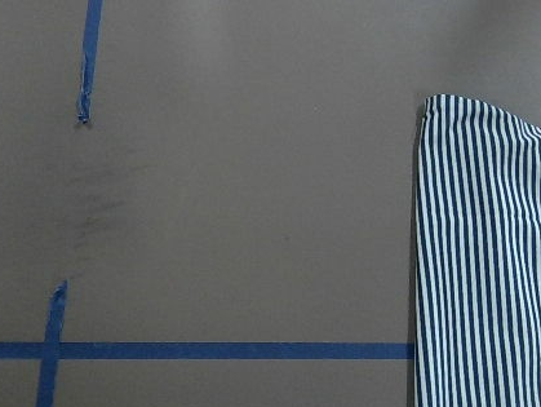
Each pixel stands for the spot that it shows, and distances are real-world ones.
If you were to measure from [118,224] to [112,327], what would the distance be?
0.07 m

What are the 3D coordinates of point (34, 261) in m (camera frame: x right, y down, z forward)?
(-0.149, 0.036, 0.392)

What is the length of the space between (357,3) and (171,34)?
144 mm

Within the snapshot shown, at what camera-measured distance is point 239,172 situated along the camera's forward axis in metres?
0.42

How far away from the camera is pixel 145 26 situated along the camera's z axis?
442 mm

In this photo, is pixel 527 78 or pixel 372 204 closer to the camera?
pixel 372 204

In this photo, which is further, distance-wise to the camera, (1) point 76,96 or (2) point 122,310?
(1) point 76,96

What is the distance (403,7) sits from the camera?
1.511 ft

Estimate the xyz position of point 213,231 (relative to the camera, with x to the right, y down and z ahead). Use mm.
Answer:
(-37, 19, 404)

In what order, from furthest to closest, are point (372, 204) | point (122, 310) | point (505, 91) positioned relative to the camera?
point (505, 91), point (372, 204), point (122, 310)

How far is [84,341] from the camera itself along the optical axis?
1.250 feet

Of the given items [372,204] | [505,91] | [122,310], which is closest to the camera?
[122,310]

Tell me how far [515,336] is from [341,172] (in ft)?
0.53

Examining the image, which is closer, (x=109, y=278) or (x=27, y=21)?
(x=109, y=278)

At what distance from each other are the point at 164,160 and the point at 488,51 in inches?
10.30

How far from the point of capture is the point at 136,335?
1.258 feet

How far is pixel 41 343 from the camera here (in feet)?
1.25

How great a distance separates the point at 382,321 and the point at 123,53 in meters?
0.26

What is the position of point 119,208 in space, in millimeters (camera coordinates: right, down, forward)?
(-99, 3, 405)

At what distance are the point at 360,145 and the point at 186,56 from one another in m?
0.14

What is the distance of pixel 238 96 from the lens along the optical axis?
16.99 inches

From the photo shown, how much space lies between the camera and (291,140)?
425 mm

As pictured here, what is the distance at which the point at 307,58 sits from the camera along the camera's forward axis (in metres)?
0.44
